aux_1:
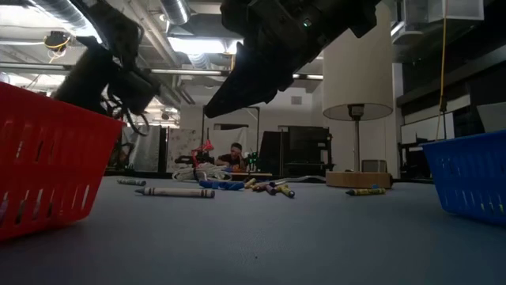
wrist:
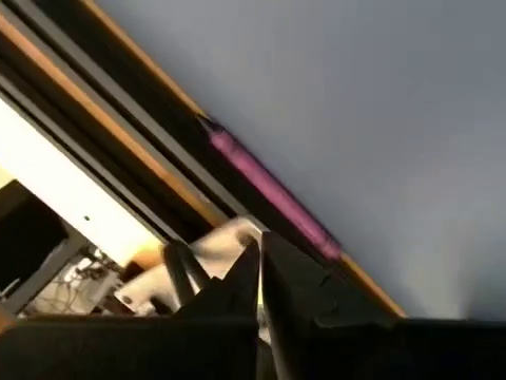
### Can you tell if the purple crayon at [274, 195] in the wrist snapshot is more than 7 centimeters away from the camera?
Yep.

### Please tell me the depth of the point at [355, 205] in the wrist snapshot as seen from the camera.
14.8 centimeters.

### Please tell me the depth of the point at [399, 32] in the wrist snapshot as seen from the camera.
10.3 centimeters.

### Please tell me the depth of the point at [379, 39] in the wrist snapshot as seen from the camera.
10.6 centimeters.

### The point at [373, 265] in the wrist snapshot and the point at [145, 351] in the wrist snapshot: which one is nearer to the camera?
The point at [145, 351] in the wrist snapshot.

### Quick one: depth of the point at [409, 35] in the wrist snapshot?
10.2 centimeters.

